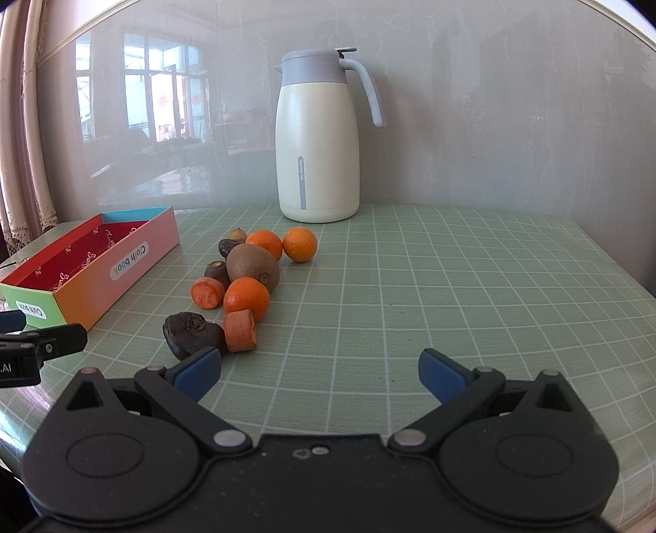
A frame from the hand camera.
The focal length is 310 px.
the brown kiwi located at <253, 262> distance from viewpoint (inches): 10.6
distance camera to pixel <282, 119> (inches): 15.7
the open colourful box located at <98, 269> z-depth (inches): 10.0
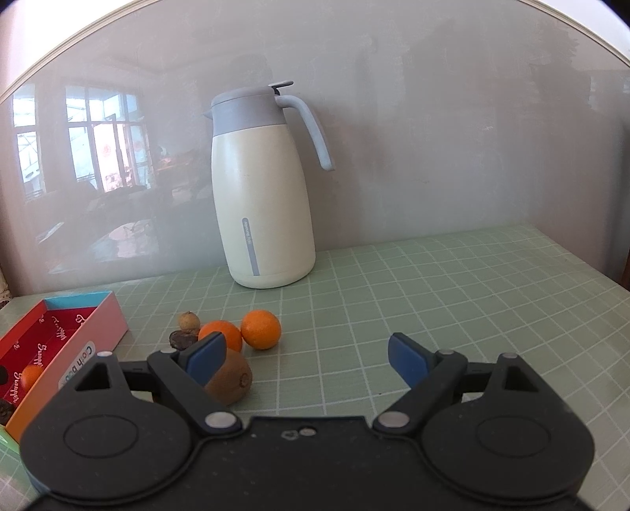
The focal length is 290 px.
the small brown fruit located at <188, 320> distance from viewpoint (inches): 12.0
distance camera to pixel <97, 119> (inches): 15.3
pixel <538, 351> z-depth (inches): 8.0
